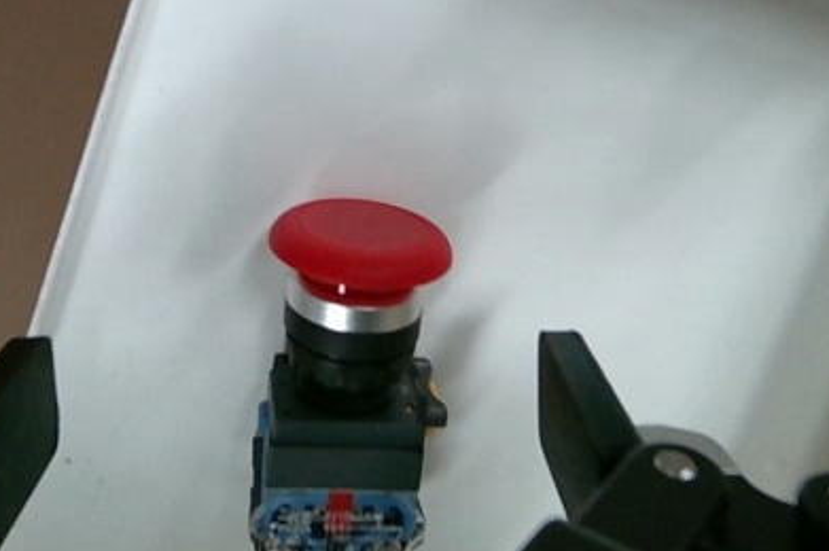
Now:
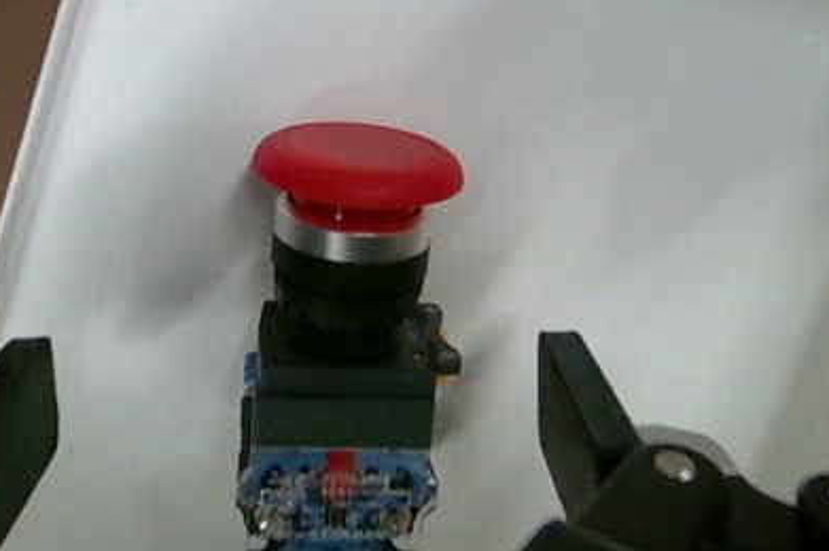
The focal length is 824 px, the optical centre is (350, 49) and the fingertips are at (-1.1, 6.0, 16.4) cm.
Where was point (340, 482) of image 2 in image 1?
[340, 519]
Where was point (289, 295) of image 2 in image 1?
[298, 356]
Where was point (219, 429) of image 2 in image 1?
[232, 466]
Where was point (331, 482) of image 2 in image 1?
[332, 518]
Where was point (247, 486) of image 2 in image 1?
[259, 522]
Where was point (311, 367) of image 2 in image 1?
[316, 419]
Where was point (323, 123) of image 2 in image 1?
[332, 201]
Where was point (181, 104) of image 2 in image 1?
[205, 181]
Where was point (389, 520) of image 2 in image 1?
out of view
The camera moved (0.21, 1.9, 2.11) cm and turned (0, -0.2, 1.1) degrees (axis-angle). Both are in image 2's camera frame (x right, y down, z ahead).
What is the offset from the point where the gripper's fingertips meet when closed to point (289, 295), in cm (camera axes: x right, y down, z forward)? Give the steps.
Match in image 1: (298, 356)
Lens distortion: small
With the camera's turn undone = (298, 356) rotated by (0, 0.2, -1.1) degrees = (307, 357)
Parallax in y = 357 - 295 = 62 px
Pixels from centre = 357 - 49 = 308 px
Depth = (focal length * move down - pixels from centre * move ahead) / parallax = (824 * 1.9 - 308 * 2.11) / 62 = (1565.6 - 649.88) / 62 = 915.72 / 62 = 14.8 cm
Right of the camera = (x - centre x) * depth / focal length = (289 - 350) * 14.8 / 824 = -1.1 cm
Down from the camera = (y - centre y) * depth / focal length = (295 - 49) * 14.8 / 824 = 4.4 cm
Offset = (right, down, depth) - fingertips = (-1.1, 4.4, 14.8) - (-1.1, 6.0, 16.4) = (0.0, -1.6, -1.6) cm
If I closed now, would that point be between the fingertips? maybe
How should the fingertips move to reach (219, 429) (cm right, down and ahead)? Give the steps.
Match in image 1: (232, 466)
Lens distortion: small
With the camera's turn undone = (232, 466) rotated by (0, 0.2, -1.1) degrees = (243, 468)
Parallax in y = 468 - 429 = 39 px
Pixels from centre = 468 - 49 = 419 px
Depth = (focal length * move down - pixels from centre * move ahead) / parallax = (824 * 1.9 - 419 * 2.11) / 39 = (1565.6 - 884.09) / 39 = 681.51 / 39 = 17.5 cm
Right of the camera = (x - centre x) * depth / focal length = (219 - 350) * 17.5 / 824 = -2.8 cm
Down from the camera = (y - centre y) * depth / focal length = (429 - 49) * 17.5 / 824 = 8.1 cm
Offset = (right, down, depth) - fingertips = (-2.8, 8.1, 17.5) - (-1.1, 6.0, 16.4) = (-1.7, 2.1, 1.1) cm
If I closed now, would that point be between the fingertips? no
